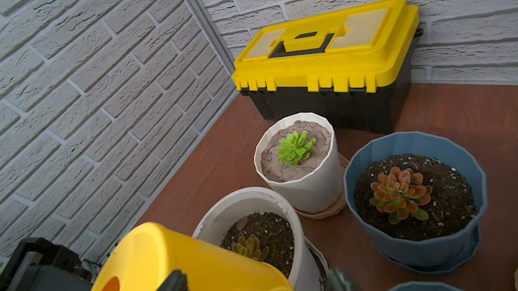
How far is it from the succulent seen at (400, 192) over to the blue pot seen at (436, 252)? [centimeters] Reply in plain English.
Taking depth into account, the succulent seen at (400, 192) and the blue pot seen at (436, 252) are 6 cm apart.

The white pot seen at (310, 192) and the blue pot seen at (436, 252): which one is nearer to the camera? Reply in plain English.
Comparing the white pot seen at (310, 192) and the blue pot seen at (436, 252), the smaller distance from the camera belongs to the blue pot.

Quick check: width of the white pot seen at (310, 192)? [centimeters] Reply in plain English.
The width across the white pot seen at (310, 192) works out to 13 cm.

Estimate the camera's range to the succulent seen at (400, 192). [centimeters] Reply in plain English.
The distance between the camera and the succulent seen at (400, 192) comes out to 28 cm.

